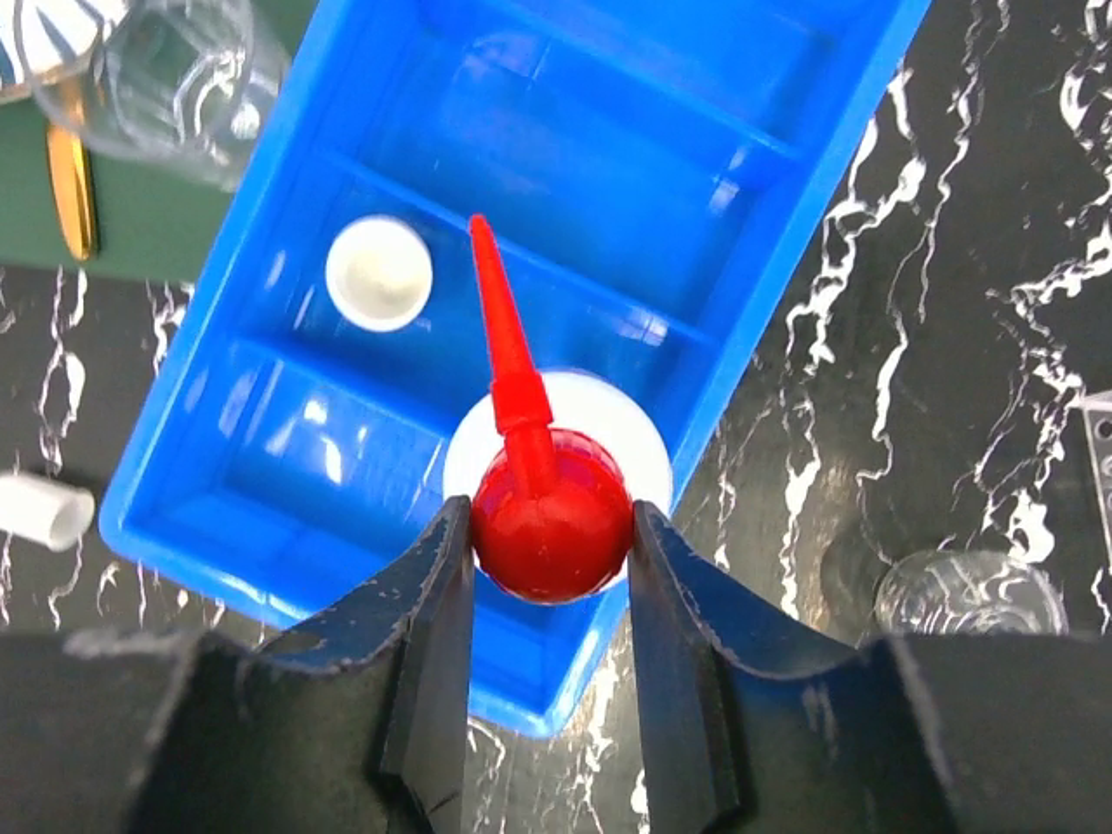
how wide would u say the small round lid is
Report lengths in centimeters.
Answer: 4.5
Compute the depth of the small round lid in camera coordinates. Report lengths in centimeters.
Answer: 29.2
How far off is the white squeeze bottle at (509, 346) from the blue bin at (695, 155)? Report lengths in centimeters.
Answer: 22.3
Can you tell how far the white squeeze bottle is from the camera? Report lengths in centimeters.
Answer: 13.8
